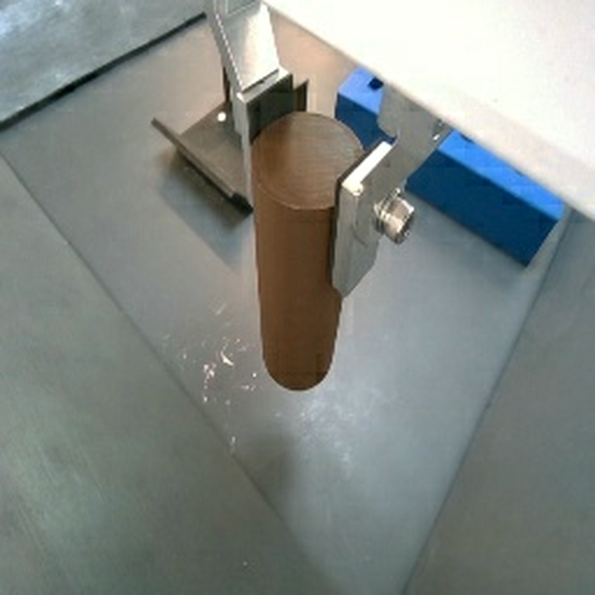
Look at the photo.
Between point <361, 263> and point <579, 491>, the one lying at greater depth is point <579, 491>.
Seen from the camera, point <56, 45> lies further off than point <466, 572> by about 227 mm.
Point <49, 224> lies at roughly 331 mm from the camera.
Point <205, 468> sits 233 mm from the camera.
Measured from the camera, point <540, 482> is 217 mm away.
